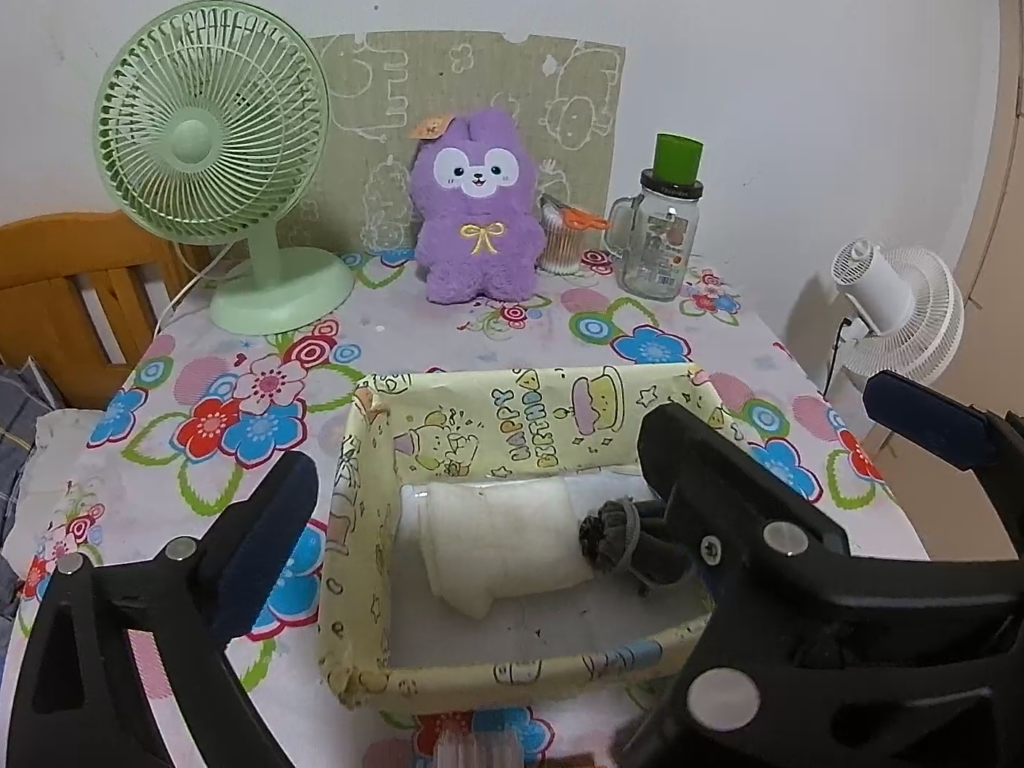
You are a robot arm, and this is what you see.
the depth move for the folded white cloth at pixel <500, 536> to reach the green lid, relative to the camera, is farther
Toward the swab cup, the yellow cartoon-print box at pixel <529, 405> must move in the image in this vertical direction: up.
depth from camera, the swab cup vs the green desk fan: farther
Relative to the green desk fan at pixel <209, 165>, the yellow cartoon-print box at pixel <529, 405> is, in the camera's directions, 9.3 inches to the right, 6.6 inches down and 1.5 inches back.
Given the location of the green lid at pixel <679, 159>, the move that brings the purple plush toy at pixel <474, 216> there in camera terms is 8.4 inches to the right, 2.5 inches up and 1.2 inches back.
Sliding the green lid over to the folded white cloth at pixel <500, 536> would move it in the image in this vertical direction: down.
